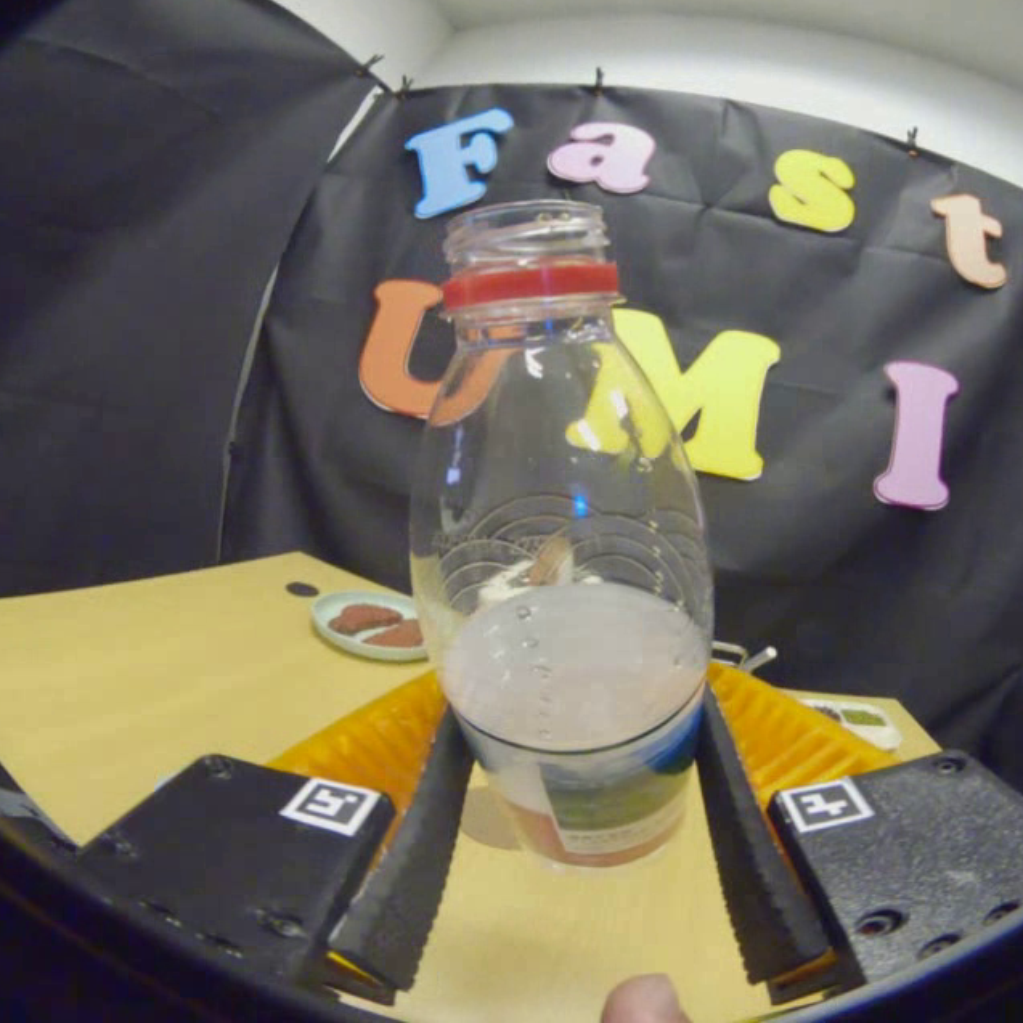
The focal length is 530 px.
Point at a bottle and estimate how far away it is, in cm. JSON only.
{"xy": [554, 506], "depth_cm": 8.7}
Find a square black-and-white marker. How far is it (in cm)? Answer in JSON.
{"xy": [333, 803], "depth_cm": 6.4}
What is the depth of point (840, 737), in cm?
9.0
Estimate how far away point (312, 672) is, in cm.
54.4
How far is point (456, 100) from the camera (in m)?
1.140
